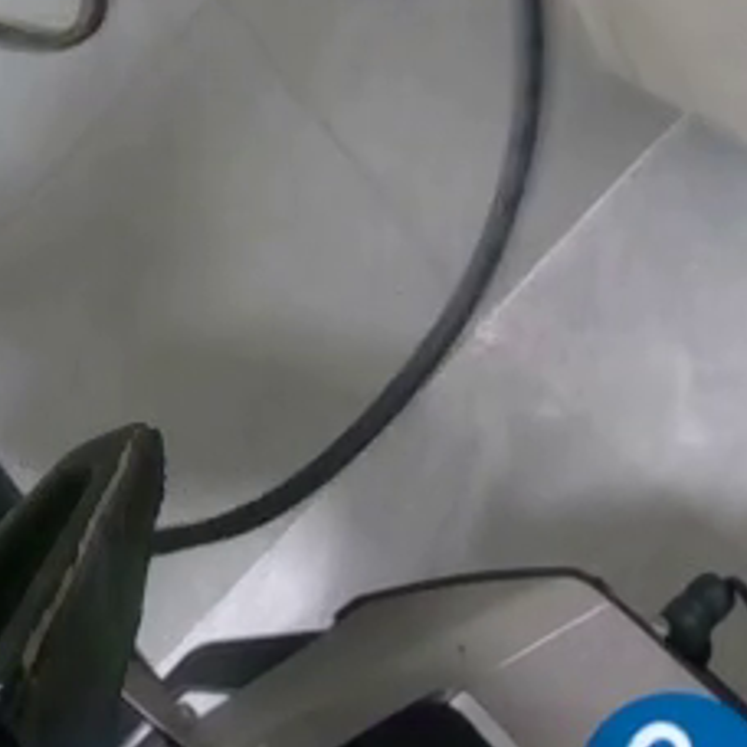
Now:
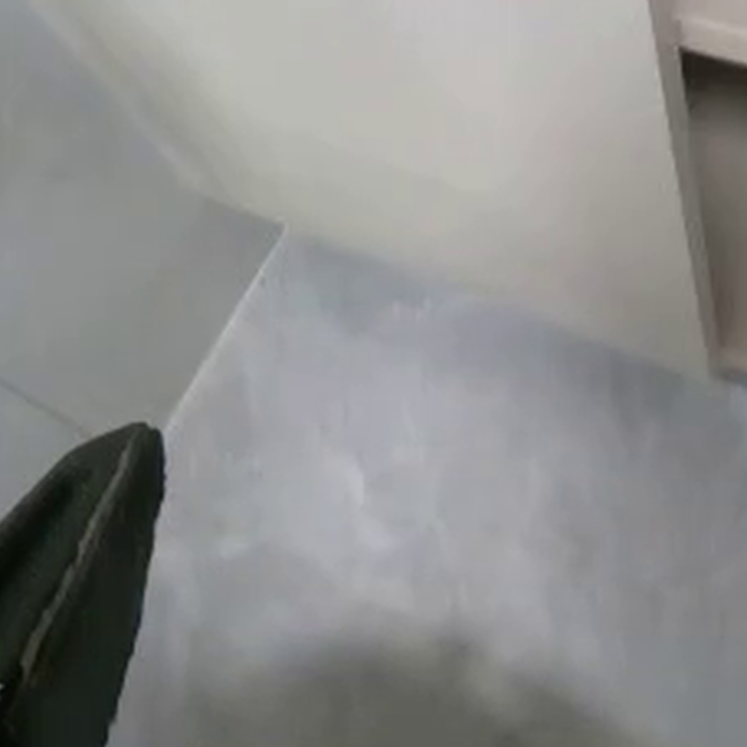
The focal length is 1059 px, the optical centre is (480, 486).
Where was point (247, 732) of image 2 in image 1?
[555, 547]
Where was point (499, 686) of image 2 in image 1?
out of view
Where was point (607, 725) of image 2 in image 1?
out of view
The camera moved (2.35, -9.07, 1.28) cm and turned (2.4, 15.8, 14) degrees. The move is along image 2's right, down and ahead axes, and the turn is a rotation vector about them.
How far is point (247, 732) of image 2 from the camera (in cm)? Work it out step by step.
In image 1: (555, 547)
Lens distortion: small
Without the rotation = (555, 547) rotated by (-2.4, -15.8, -14) degrees = (281, 609)
Disparity in y = 609 - 732 = -123 px
Pixels from centre = 609 - 486 = 123 px
Depth = (focal length * move down - pixels from centre * move ahead) / disparity = (1059 * (-9.07) - 123 * 1.28) / (-123) = (-9605.13 - 157.44) / (-123) = -9762.57 / (-123) = 79.4 cm
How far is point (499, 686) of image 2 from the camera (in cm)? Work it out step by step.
In image 1: out of view, so can't triangulate
Estimated depth ≈ 74.4 cm
